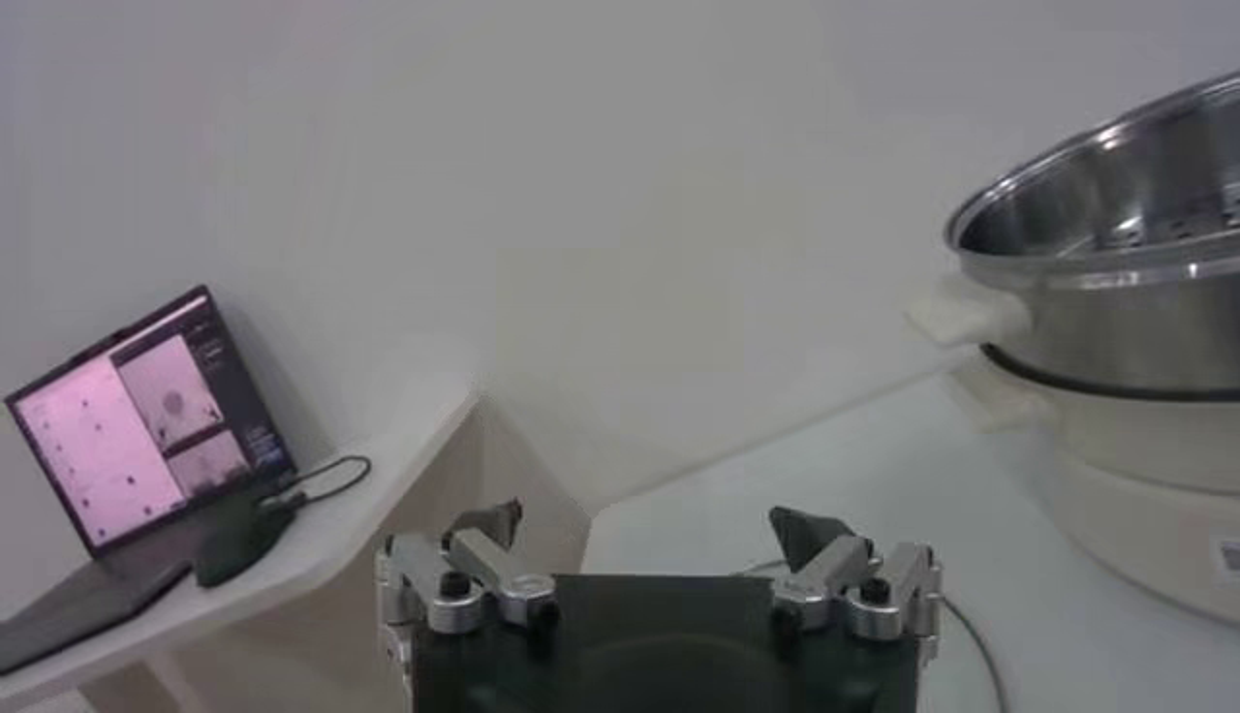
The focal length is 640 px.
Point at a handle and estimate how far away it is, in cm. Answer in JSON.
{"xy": [965, 312], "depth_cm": 34.8}
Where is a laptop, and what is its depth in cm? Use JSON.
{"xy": [144, 419], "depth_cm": 80.1}
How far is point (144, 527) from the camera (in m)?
0.835
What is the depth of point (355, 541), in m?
0.488
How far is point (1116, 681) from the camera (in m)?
0.336
